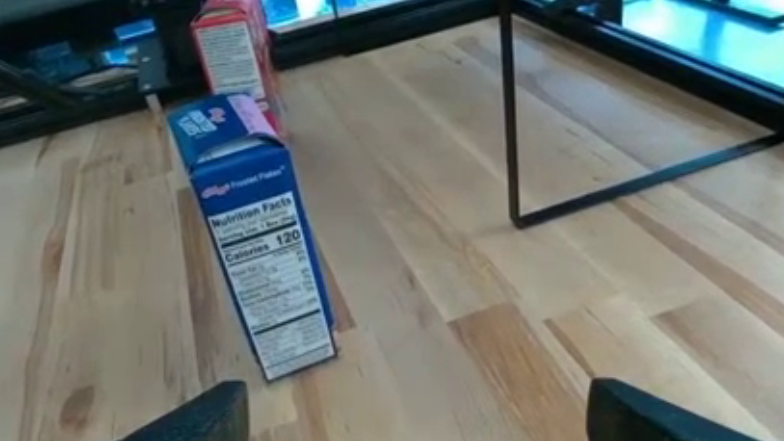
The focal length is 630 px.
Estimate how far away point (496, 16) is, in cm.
73.2
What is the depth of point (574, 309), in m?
0.33
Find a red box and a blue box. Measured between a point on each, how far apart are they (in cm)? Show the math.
Red box: pixel (228, 25), depth ≈ 43.4 cm
Blue box: pixel (232, 149), depth ≈ 24.8 cm
Offset across the image ≈ 13.7 cm
Depth offset = 43.4 − 24.8 = 18.6 cm
Distance = √(offset across the image² + depth offset²) = √(13.7² + 18.6²) = 23.1 cm
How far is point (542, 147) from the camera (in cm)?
46.3
